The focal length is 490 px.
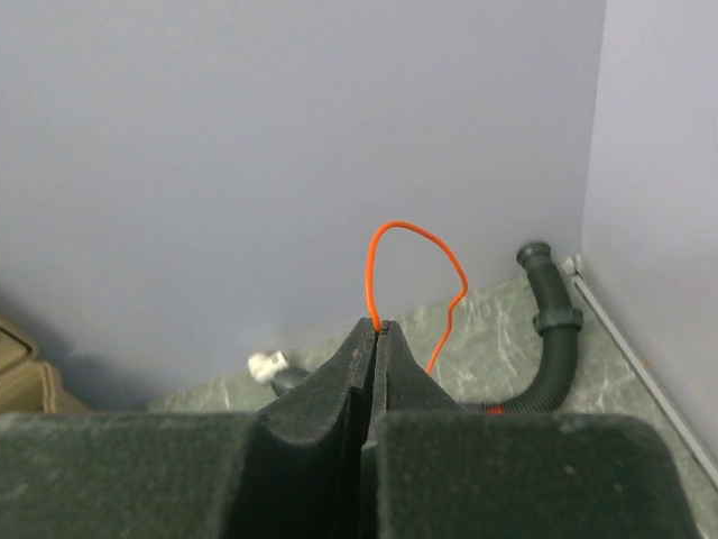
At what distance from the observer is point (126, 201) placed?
561mm

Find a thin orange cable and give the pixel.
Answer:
(397, 224)

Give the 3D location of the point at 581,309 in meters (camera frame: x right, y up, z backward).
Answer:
(0.331, -0.059, -0.698)

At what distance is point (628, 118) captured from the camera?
51.6 centimetres

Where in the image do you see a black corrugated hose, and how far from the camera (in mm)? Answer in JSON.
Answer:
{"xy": [553, 337], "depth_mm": 632}

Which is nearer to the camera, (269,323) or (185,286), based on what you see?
(185,286)

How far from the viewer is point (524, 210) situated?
0.68 meters

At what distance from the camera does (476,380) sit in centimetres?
67.0

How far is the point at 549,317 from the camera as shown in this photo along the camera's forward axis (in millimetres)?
640

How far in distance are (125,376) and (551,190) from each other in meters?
0.69

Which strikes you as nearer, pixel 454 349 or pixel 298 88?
pixel 298 88

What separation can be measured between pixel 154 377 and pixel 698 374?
0.75m

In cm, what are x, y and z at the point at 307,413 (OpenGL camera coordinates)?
(-0.8, -2.3, -7.8)

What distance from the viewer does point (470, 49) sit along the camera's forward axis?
20.00 inches

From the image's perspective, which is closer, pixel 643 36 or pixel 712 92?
pixel 712 92

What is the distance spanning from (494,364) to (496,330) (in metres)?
0.06

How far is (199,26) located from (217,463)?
502 mm

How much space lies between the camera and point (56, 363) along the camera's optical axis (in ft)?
2.35

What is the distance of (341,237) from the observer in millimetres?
654
